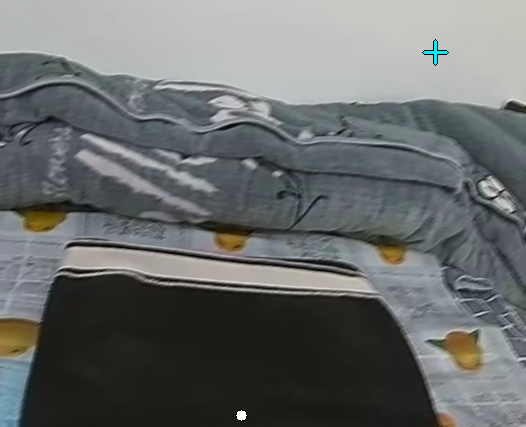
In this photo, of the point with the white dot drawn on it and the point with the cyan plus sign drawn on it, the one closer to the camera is the point with the white dot drawn on it.
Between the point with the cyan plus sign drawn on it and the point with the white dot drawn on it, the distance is 93.6cm.
